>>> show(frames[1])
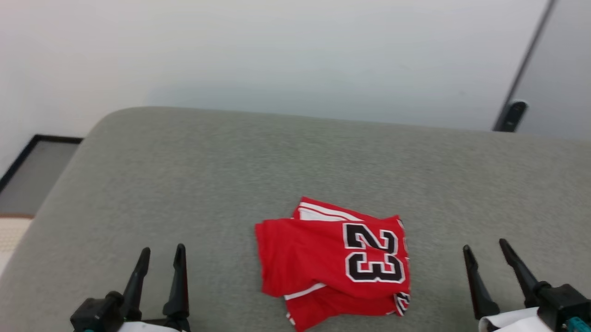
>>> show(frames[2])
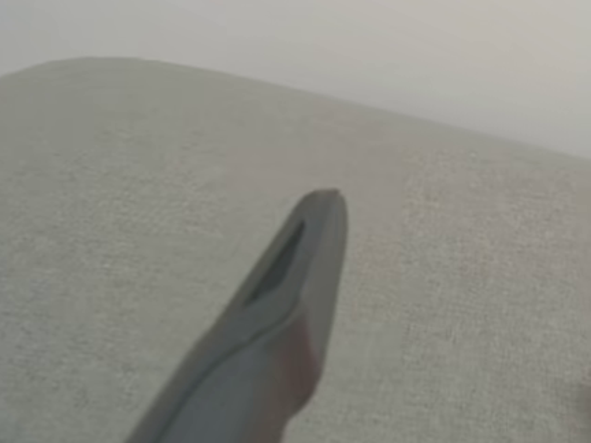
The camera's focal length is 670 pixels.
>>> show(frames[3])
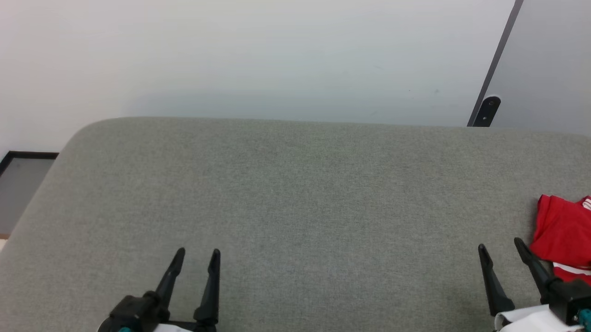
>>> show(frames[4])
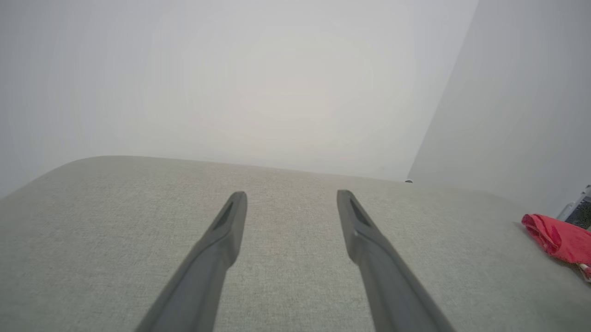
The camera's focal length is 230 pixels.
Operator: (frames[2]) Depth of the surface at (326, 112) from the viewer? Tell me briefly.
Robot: Depth: 507mm.
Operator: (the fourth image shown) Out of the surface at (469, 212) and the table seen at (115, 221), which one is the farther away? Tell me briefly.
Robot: The surface at (469, 212) is further away.
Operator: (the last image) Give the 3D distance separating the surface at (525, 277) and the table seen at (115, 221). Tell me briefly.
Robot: That's roughly 545mm.
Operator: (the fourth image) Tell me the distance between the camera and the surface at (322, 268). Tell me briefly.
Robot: Around 260mm.
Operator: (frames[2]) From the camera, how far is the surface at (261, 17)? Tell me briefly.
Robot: Approximately 708mm.
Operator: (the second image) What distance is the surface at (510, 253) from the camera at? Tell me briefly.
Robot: 359mm, roughly.
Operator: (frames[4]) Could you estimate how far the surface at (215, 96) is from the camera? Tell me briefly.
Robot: 612mm or so.
